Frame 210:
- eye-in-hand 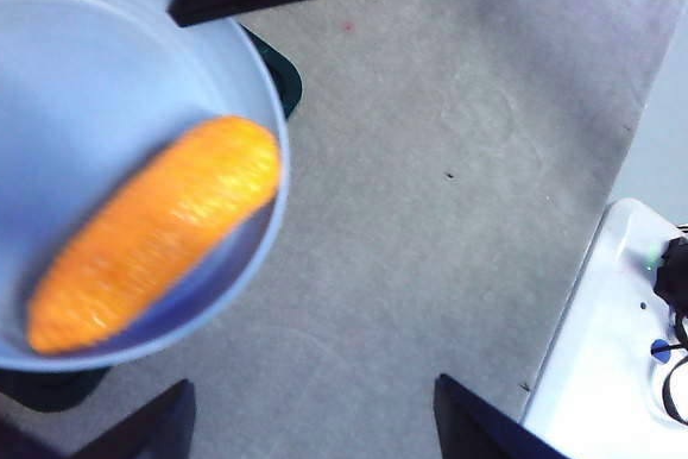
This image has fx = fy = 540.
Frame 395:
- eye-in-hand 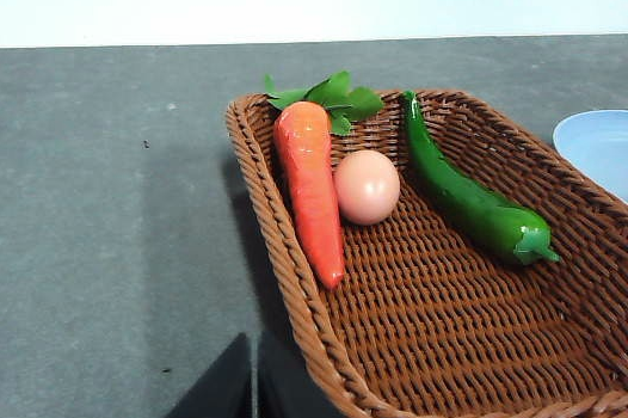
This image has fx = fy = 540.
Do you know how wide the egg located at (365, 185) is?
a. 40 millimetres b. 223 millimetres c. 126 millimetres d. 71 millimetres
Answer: a
